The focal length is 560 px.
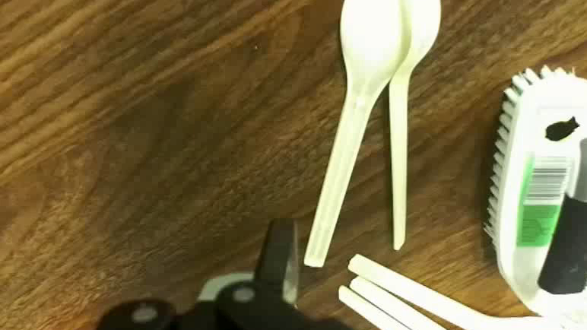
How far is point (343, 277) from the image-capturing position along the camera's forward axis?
0.292 m

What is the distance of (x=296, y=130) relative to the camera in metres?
0.252

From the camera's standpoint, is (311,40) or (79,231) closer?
(311,40)

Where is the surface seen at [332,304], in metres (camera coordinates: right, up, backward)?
(0.021, -0.075, -0.300)

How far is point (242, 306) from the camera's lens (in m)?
0.113

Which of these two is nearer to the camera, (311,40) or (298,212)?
(311,40)

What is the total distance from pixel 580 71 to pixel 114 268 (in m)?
0.241

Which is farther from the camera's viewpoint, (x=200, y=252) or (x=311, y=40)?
(x=200, y=252)

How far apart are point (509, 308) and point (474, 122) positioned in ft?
0.403

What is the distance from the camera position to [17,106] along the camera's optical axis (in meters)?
0.244

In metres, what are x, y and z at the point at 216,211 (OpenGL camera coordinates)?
(-0.036, -0.022, -0.270)

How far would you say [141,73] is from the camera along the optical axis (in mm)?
239

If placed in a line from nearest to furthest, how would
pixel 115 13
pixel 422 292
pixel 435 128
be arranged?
1. pixel 115 13
2. pixel 435 128
3. pixel 422 292

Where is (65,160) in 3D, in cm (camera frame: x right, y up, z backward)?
(-10.0, 0.2, -25.6)

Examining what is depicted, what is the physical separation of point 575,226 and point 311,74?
0.124 m

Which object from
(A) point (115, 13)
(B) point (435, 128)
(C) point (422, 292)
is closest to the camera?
(A) point (115, 13)

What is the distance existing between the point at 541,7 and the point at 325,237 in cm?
14.4

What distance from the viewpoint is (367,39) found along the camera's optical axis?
0.752 feet

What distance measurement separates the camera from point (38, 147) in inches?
9.93

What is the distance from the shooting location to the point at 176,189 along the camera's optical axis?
264 mm

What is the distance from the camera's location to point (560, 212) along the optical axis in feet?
0.695

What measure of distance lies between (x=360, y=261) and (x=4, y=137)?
0.173 m

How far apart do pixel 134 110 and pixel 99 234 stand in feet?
0.219
